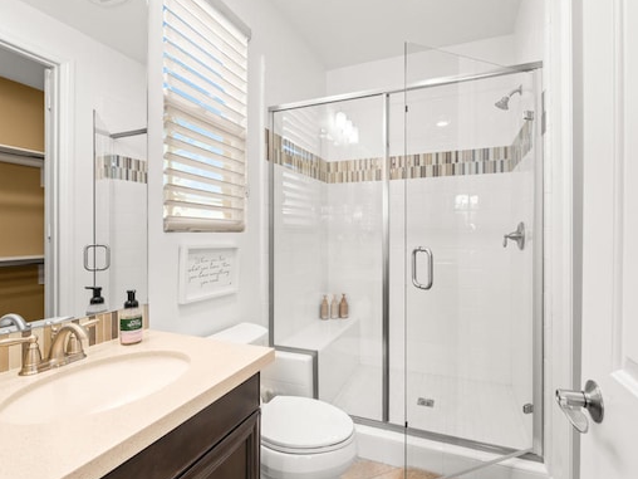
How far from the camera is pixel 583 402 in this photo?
0.58 meters

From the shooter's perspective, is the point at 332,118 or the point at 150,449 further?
the point at 332,118

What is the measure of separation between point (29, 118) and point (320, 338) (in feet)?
6.02

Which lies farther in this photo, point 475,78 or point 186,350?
point 475,78

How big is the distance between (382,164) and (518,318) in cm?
129

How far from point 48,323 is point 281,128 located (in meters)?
1.65

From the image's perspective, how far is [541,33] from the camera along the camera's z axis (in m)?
1.58

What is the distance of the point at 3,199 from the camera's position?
90cm

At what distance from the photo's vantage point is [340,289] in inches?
103

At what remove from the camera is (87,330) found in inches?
44.0

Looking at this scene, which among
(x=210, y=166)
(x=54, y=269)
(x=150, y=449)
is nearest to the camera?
(x=150, y=449)

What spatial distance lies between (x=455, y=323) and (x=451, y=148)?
900mm

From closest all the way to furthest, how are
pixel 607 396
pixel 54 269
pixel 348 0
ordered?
pixel 607 396 < pixel 54 269 < pixel 348 0

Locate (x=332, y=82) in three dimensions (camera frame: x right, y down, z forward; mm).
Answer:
(122, -1394, 3010)

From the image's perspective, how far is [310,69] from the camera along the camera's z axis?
2.70 meters

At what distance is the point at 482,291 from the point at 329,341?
1008mm

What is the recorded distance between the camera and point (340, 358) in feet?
7.61

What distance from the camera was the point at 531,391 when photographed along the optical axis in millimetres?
1661

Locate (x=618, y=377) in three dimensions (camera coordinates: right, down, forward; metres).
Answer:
(0.45, 0.21, 0.50)

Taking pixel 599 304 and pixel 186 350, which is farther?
pixel 186 350

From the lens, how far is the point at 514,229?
5.61 ft

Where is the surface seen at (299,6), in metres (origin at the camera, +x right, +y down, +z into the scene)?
(-0.12, -1.51, 2.19)

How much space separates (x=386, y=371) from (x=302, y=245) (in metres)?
0.99
